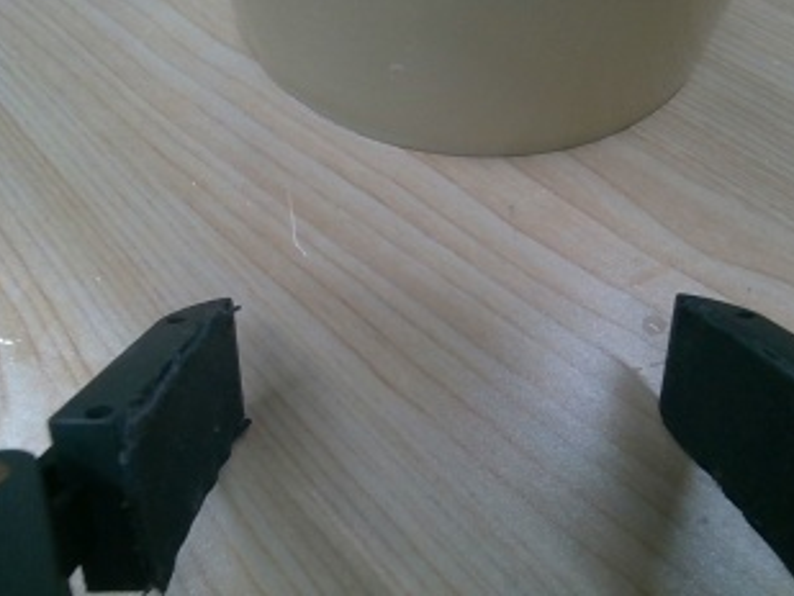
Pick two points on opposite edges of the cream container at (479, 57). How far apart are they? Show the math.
Physical span: about 10.6 cm
Edge pixels: (263, 68), (692, 68)
Span in the image = 692 - 263 = 429 px
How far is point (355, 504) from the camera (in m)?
0.094
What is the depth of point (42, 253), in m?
0.118
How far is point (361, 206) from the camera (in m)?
0.125
